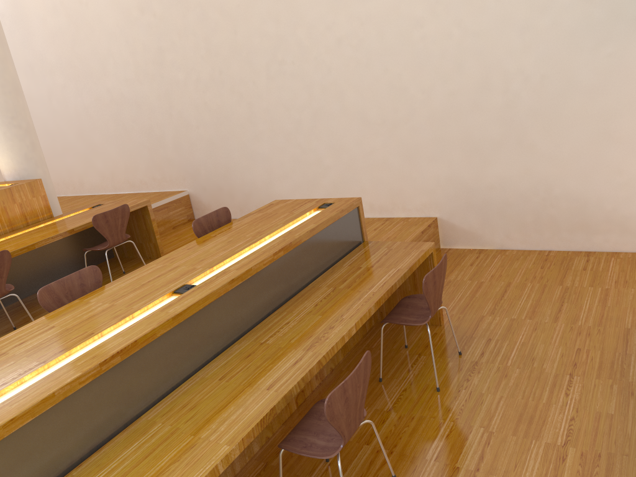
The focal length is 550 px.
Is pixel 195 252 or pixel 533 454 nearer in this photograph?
pixel 533 454

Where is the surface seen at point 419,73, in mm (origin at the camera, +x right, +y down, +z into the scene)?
(889, -1444, 4824)

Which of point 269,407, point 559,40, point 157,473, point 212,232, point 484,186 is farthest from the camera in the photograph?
point 484,186

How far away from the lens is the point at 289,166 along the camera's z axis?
588cm

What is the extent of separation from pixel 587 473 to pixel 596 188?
8.89 ft

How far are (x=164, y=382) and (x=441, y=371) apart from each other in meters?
1.67

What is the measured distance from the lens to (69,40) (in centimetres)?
695

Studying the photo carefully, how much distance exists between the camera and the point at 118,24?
6428 millimetres

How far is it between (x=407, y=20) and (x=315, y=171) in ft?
5.68

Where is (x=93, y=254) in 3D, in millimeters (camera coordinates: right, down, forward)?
(-2294, 162, 5626)

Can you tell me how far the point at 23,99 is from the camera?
5.53 m

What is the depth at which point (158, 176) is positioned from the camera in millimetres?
6965

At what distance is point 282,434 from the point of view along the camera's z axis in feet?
9.79

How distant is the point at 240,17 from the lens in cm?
556

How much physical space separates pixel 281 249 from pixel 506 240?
8.68ft

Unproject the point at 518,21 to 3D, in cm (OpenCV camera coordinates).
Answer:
(156, -169, 429)

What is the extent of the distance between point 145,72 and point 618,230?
524 centimetres

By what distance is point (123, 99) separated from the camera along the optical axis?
6.81 metres

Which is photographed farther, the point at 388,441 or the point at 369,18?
the point at 369,18

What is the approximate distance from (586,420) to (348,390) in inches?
52.4

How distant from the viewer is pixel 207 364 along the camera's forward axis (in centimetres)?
260

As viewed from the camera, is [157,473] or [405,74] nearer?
[157,473]

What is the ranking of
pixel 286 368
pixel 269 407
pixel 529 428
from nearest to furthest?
1. pixel 269 407
2. pixel 286 368
3. pixel 529 428
